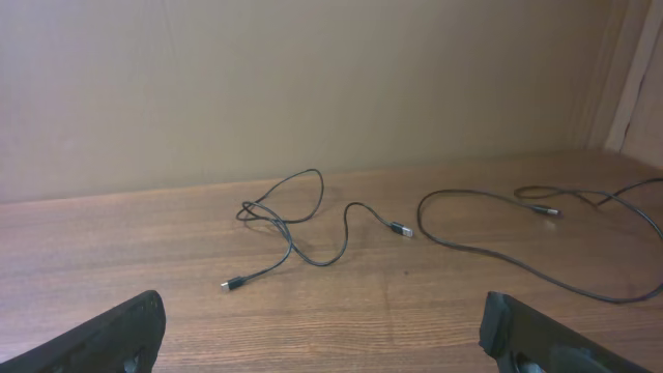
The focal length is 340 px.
How far do you reckon the point at (436, 169) is from the point at (89, 198), in metres?
~0.643 metres

Is the point at (219, 348) more in the foreground than the point at (441, 115)?
yes

How far back from the lens is the point at (405, 40), in metres?
~0.548 metres

I need to know if the point at (518, 307) is closer than 0.19 metres to the camera.
yes

Could you estimate how far the point at (89, 198) is from the camera, in metres?
~0.624 metres

How much distance lies between the point at (219, 348) and the point at (136, 188), point to point, in metres?
~0.468 metres

